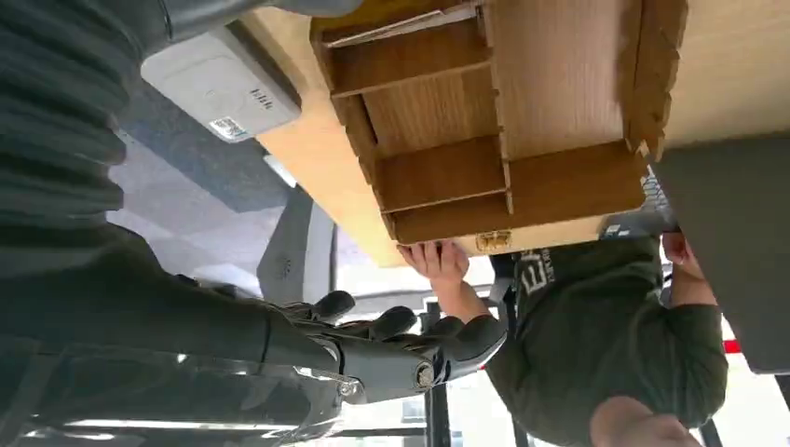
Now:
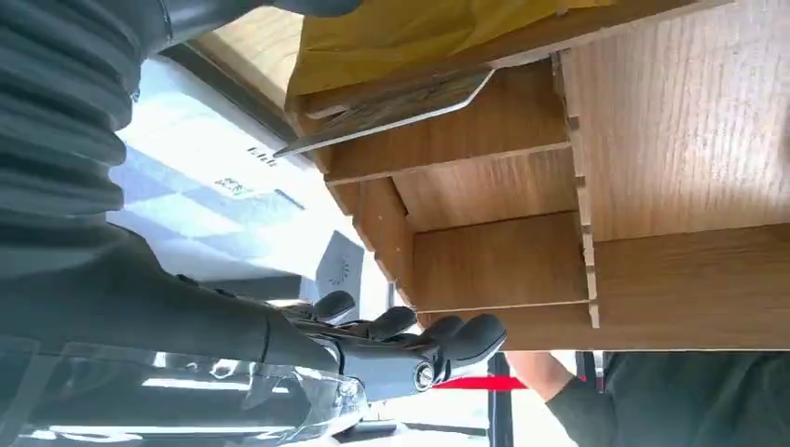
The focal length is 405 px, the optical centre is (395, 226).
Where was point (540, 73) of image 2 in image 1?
[470, 21]
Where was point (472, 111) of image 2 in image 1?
[429, 46]
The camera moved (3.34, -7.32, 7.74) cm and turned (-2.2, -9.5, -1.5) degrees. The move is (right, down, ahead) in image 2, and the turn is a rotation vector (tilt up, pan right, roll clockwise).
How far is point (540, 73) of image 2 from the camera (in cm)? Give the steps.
In image 1: (470, 21)
Lens distortion: small
With the camera's turn undone = (470, 21) rotated by (2.2, 9.5, 1.5) degrees = (551, -6)
Shift in y = -6 − 73 = -79 px
Pixels from centre = -6 − 226 = -232 px
Depth = (focal length × move down − pixels from centre × move ahead) / shift = (405 × (-7.32) − (-232) × 7.74) / (-79) = (-2964.6 − (-1795.68)) / (-79) = -1168.92 / (-79) = 14.8 cm
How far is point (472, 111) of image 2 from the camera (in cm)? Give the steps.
In image 1: (429, 46)
Lens distortion: small
With the camera's turn undone = (429, 46) rotated by (2.2, 9.5, 1.5) degrees = (505, 23)
Shift in y = 23 − 111 = -88 px
Pixels from centre = 23 − 226 = -203 px
Depth = (focal length × move down − pixels from centre × move ahead) / shift = (405 × (-7.32) − (-203) × 7.74) / (-88) = (-2964.6 − (-1571.22)) / (-88) = -1393.38 / (-88) = 15.8 cm
